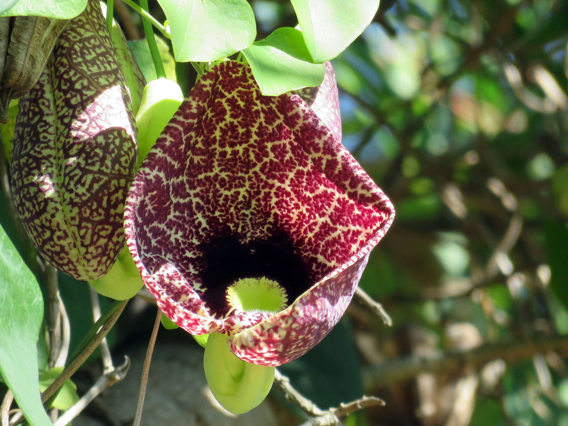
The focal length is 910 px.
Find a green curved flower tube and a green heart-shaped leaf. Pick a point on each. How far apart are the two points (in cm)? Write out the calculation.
Green curved flower tube: pixel (156, 112), depth: about 24.8 cm
Green heart-shaped leaf: pixel (283, 63), depth: about 24.0 cm
Offset in the image plane: about 3.7 cm
Depth offset = 24.8 - 24.0 = 0.8 cm
Straight-line distance = sqrt(offset in the image plane^2 + depth offset^2) = sqrt(3.7^2 + 0.8^2) = 3.8 cm
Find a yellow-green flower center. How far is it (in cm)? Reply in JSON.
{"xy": [256, 295], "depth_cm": 25.7}
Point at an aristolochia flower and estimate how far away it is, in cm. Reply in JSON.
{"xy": [252, 217], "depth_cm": 25.8}
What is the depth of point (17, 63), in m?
0.228
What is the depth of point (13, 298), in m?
0.223
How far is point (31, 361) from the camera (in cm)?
21.6
